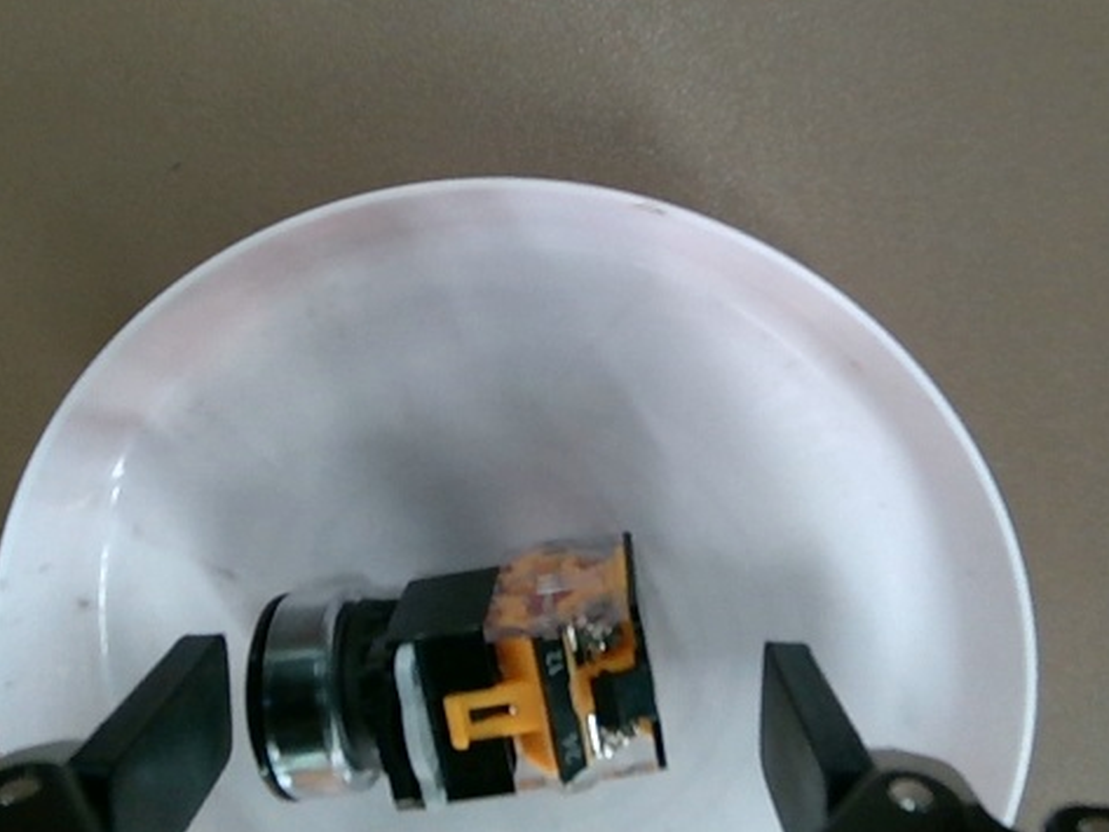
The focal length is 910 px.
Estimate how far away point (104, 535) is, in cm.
16.9
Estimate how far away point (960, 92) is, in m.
0.162
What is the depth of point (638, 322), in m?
0.163
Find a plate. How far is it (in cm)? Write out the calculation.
Location: (441, 376)
Endpoints: (5, 535), (1011, 535)
Apparent span = 1011 - 5 = 1006 px
Real span ~ 17.4 cm
Distance from the camera = focal length * real span / apparent span = 910 * 17.4 / 1006 = 15.7 cm
